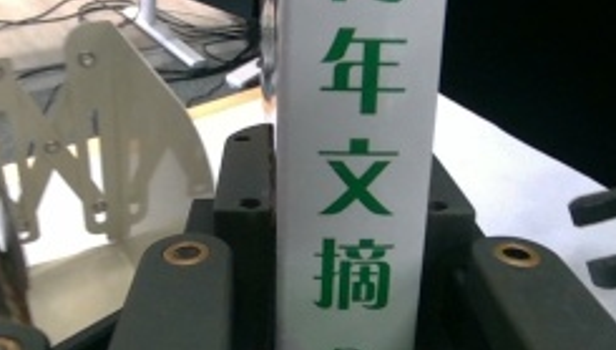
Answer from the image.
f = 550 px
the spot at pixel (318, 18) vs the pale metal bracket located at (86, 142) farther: pale metal bracket located at (86, 142)
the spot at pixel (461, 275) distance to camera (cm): 8.0
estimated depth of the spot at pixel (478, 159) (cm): 57.1
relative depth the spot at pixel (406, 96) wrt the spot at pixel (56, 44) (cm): -182.4
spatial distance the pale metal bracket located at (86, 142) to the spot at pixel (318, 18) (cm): 29.7
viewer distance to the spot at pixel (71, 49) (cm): 28.9
